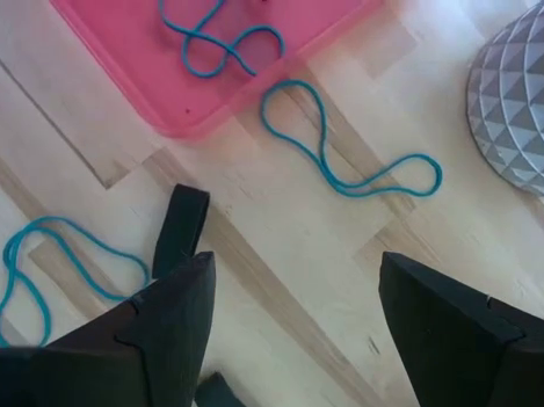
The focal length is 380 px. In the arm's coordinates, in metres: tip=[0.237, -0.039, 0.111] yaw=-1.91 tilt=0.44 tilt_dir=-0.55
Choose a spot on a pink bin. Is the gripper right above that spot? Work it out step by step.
Pink bin: pixel (185, 103)
Spot straight below the gripper: (267, 252)
Gap right in the image ≈ -0.052 m
Gap up in the image ≈ 0.092 m
Image right, in the arm's axes = (cos(yaw), sin(yaw)) = (cos(-1.91), sin(-1.91)) = (-0.333, -0.943)
Image up, in the arm's axes = (-sin(yaw), cos(yaw)) = (0.943, -0.333)
Move = gap right × image right + gap up × image up = -0.052 × (-0.333, -0.943) + 0.092 × (0.943, -0.333) = (0.104, 0.018) m
New position = tip + move = (0.237, -0.039) + (0.104, 0.018) = (0.341, -0.021) m
Distance to move = √(0.104² + 0.018²) = 0.106 m
Lined up (within 0.02 m)? 0.106 ≥ 0.02, so no
